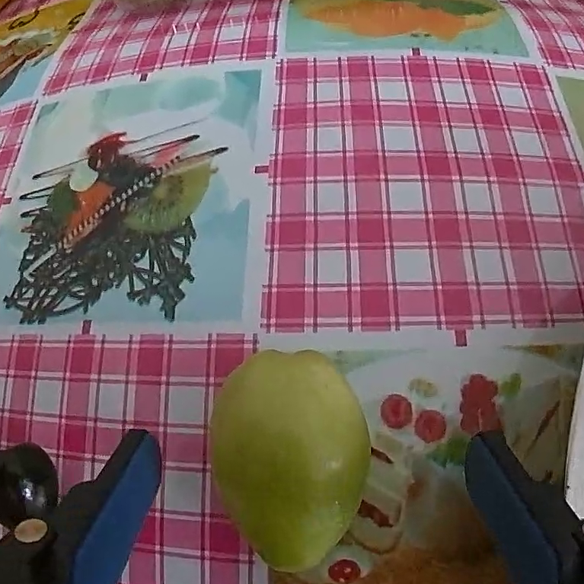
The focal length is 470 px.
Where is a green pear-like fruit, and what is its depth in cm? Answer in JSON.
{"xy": [288, 422], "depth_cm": 9.9}
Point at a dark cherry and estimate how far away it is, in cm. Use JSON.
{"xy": [17, 481], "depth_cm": 11.1}
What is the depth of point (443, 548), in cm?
11.7
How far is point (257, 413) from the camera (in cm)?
10.1
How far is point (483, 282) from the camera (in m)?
0.14
